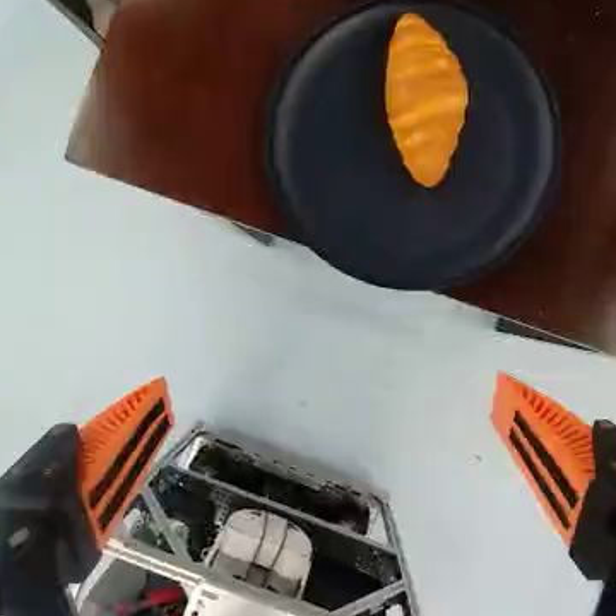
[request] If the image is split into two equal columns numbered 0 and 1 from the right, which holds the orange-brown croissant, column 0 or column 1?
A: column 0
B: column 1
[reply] A
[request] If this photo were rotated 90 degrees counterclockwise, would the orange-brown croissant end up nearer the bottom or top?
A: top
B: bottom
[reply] A
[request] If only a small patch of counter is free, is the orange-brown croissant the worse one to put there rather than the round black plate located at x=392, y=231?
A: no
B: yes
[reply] A
